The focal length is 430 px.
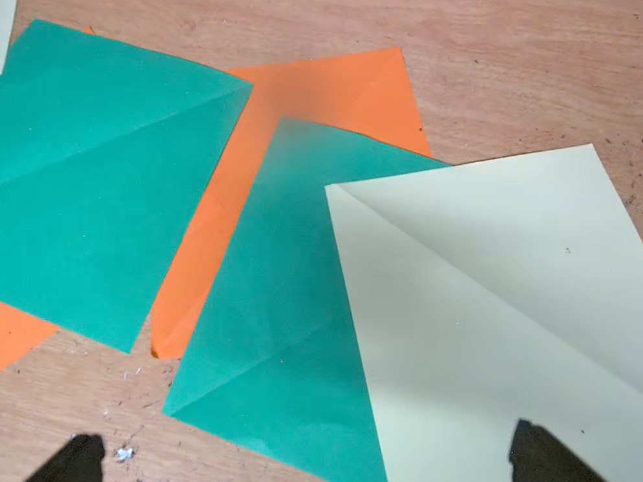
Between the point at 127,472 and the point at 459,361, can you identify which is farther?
the point at 459,361

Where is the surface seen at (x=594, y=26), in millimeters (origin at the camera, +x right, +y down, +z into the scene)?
(222, -165, 357)

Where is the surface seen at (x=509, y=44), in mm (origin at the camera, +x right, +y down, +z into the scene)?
(149, -147, 345)

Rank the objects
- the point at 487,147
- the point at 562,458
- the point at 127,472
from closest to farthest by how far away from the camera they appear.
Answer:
the point at 562,458
the point at 127,472
the point at 487,147

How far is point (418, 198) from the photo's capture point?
0.290 m

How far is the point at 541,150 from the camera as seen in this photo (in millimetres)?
310

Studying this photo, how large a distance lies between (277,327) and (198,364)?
0.156 ft

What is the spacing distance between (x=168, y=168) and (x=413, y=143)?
0.170 meters

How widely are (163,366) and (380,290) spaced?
0.132m

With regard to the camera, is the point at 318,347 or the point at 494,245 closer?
the point at 318,347

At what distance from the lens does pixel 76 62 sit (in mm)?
314

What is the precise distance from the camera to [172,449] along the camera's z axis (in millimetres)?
228

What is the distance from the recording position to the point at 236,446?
0.231 metres

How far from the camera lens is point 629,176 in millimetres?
307

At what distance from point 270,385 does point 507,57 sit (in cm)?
28.8

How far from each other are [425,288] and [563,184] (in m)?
0.123

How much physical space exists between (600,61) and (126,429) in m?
0.407

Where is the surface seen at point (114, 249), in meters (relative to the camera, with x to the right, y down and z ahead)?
(-0.129, 0.004, 0.263)

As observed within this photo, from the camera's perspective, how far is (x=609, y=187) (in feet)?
0.991

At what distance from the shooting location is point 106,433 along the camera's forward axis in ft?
0.751

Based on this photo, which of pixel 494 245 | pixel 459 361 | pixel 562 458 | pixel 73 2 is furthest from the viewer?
pixel 73 2

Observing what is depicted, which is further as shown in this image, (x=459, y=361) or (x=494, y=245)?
(x=494, y=245)

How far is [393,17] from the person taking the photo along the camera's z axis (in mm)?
349
